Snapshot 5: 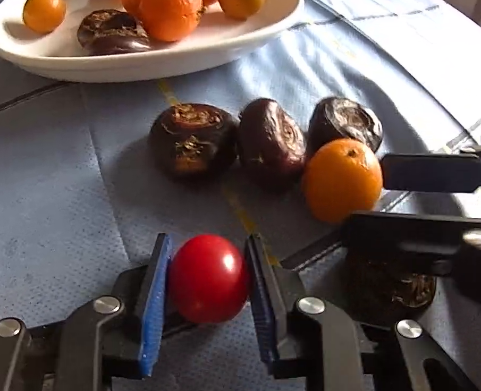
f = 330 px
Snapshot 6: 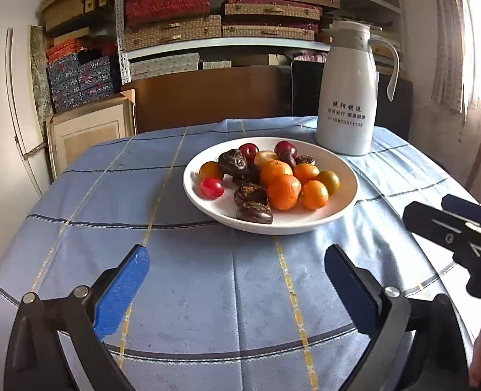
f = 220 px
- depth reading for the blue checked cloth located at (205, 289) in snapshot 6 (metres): 0.191
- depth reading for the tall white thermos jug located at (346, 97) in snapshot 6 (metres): 0.362
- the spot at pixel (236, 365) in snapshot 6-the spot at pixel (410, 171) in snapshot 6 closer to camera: spot at pixel (236, 365) in snapshot 6
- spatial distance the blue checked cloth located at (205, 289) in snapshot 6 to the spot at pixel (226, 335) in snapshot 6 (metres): 0.052
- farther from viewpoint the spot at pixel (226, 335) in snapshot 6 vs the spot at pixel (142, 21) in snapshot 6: spot at pixel (142, 21) in snapshot 6
